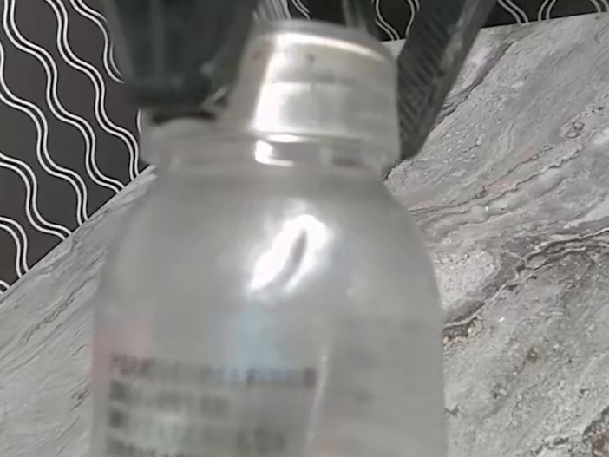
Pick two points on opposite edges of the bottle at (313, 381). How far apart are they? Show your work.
Real size ≈ 4.6 cm
Edge pixels: (91, 381), (441, 381)
Apparent size = 441 − 91 = 350 px
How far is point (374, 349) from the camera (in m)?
0.070
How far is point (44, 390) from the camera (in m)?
0.407
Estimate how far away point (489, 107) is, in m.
0.488
